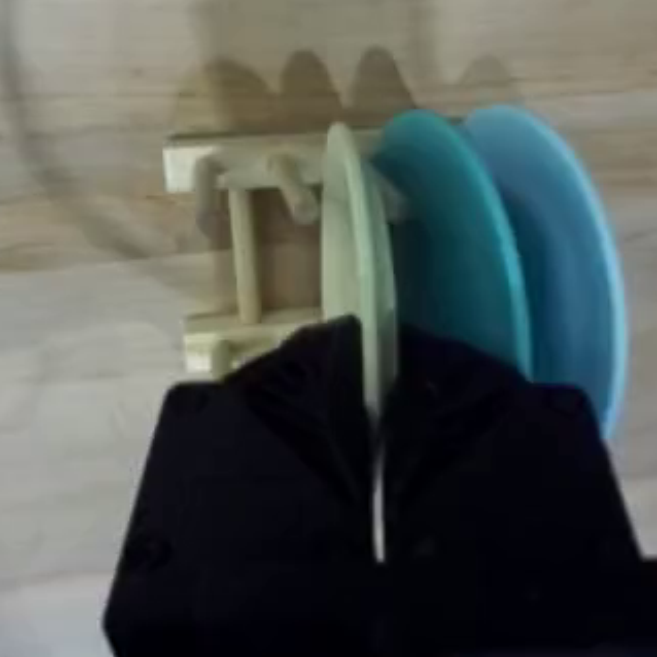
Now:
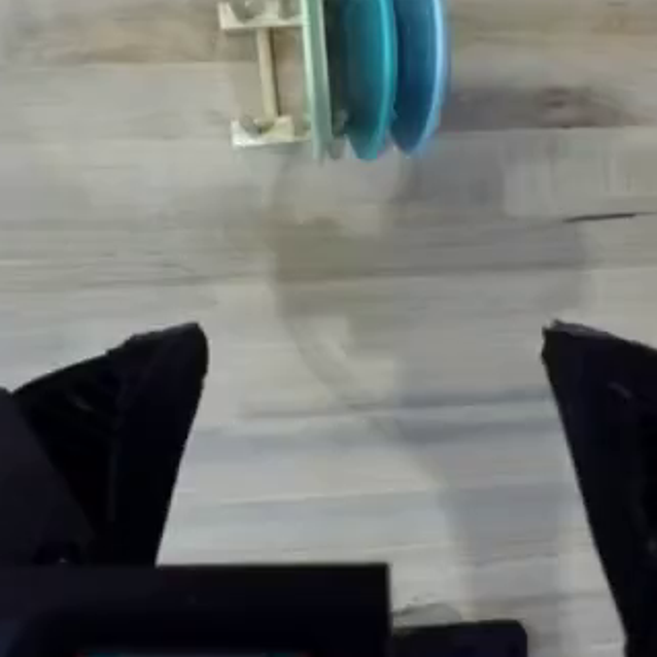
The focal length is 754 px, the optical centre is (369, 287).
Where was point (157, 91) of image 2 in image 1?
[77, 309]
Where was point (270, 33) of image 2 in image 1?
[254, 199]
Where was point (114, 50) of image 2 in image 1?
out of view
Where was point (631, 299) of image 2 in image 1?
out of view
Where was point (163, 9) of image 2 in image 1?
[70, 179]
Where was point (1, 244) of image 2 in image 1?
out of view
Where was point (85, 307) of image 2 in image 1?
[6, 612]
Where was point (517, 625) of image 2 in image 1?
out of view
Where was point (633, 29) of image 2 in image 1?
out of view
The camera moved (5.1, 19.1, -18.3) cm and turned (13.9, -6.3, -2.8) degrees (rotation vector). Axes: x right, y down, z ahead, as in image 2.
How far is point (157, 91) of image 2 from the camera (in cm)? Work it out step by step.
In image 1: (77, 309)
Lens distortion: small
Without the rotation = (77, 309) rotated by (-13.9, 6.3, 2.8) degrees = (156, 480)
Disparity in y = 480 - 91 = 389 px
Pixels from centre = 480 - 287 = 193 px
Depth = (focal length * move down - pixels from centre * move ahead) / disparity = (754 * 19.1 - 193 * (-18.3)) / 389 = (14401.4 - (-3531.9)) / 389 = 17933.3 / 389 = 46.1 cm
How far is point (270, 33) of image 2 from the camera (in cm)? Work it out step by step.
In image 1: (254, 199)
Lens distortion: small
Without the rotation = (254, 199) rotated by (-13.9, 6.3, 2.8) degrees = (338, 379)
Disparity in y = 379 - 33 = 346 px
Pixels from centre = 379 - 287 = 92 px
Depth = (focal length * move down - pixels from centre * move ahead) / disparity = (754 * 19.1 - 92 * (-18.3)) / 346 = (14401.4 - (-1683.6)) / 346 = 16085 / 346 = 46.5 cm
